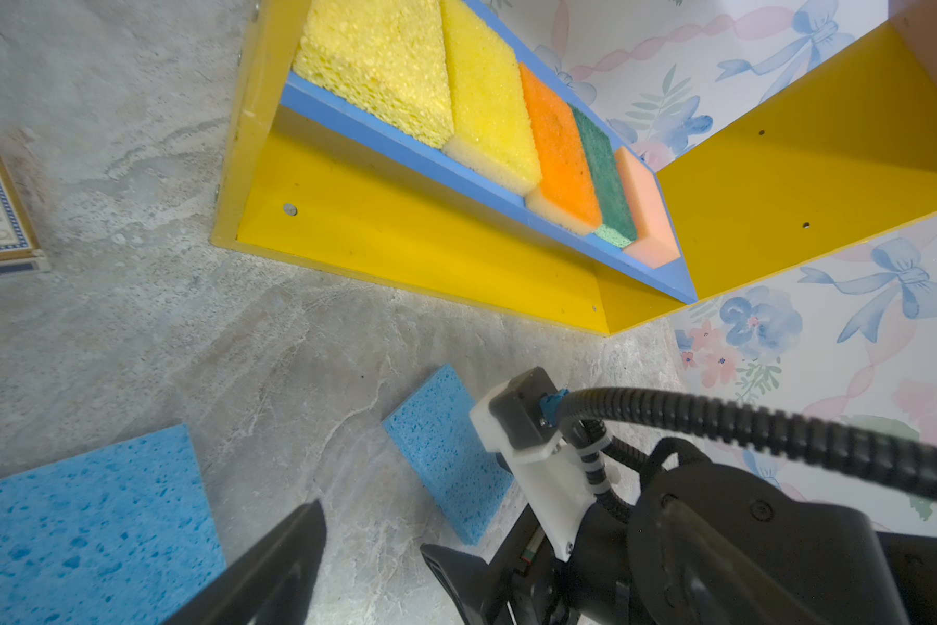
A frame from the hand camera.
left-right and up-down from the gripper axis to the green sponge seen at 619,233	11.8 cm right, 1.4 cm up
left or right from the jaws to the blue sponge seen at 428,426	left
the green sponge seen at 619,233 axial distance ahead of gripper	24.6 cm
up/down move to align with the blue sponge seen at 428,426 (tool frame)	11.1 cm down
